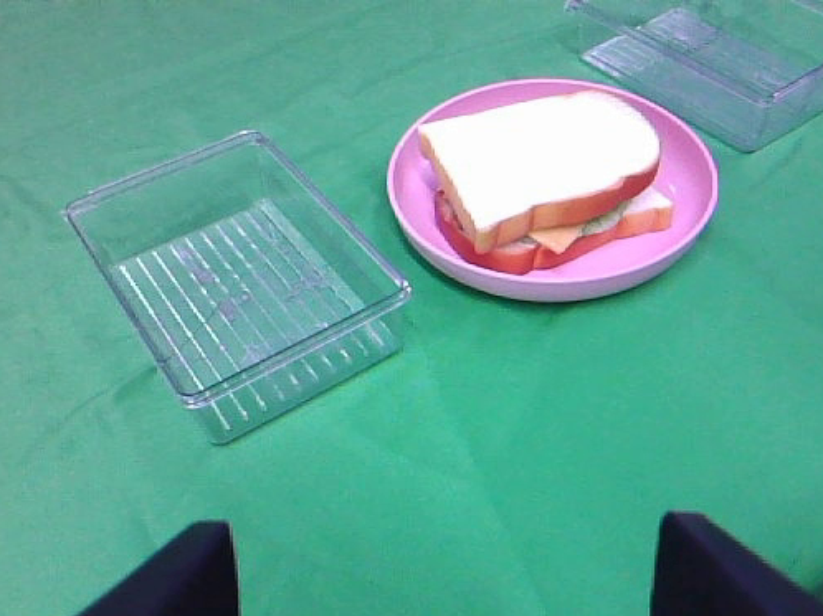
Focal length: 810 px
> How far is the sandwich from where the fingertips are? Use a full sentence.
The sandwich is located 0.397 m from the end effector's fingertips.
> What is the distance that the fingertips are from the plate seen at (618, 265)? Use a full sentence.
The gap between the jaw tips and the plate is about 0.406 m.
